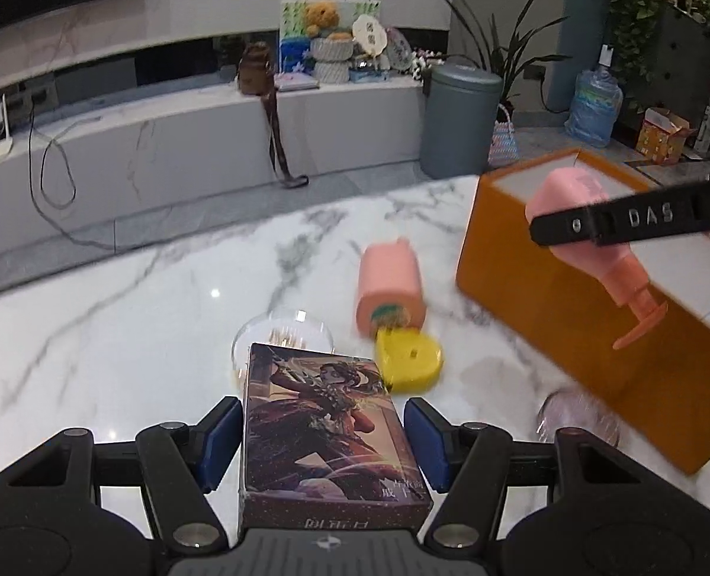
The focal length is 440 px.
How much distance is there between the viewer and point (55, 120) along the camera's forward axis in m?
1.172

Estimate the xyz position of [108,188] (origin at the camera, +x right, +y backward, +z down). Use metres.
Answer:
(-0.748, -1.182, -0.310)

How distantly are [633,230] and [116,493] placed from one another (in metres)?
0.324

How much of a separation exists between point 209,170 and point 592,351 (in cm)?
126.4

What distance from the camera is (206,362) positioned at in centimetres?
34.0

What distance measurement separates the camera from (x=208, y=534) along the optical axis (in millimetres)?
58

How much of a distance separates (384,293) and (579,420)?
0.602 ft

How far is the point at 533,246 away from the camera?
0.336 m

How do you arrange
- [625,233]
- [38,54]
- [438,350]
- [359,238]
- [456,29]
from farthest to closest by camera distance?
[456,29]
[38,54]
[359,238]
[438,350]
[625,233]

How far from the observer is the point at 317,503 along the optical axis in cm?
9.9

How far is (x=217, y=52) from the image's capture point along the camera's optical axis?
4.509 ft

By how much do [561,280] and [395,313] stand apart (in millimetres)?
137

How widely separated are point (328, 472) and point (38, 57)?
1.578 metres

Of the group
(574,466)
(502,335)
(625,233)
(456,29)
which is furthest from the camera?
(456,29)

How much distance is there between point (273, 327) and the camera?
13.15 inches

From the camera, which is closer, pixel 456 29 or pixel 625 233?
pixel 625 233

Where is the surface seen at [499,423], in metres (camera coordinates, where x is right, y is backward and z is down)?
(0.110, -0.311, 0.101)

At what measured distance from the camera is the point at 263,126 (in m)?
1.315

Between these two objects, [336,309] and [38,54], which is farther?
[38,54]

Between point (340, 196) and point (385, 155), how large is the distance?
1.015 ft

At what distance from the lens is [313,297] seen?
0.408 meters

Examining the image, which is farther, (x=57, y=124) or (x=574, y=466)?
(x=57, y=124)

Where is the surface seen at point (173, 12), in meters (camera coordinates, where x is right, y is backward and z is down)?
(-0.580, -1.162, -0.917)
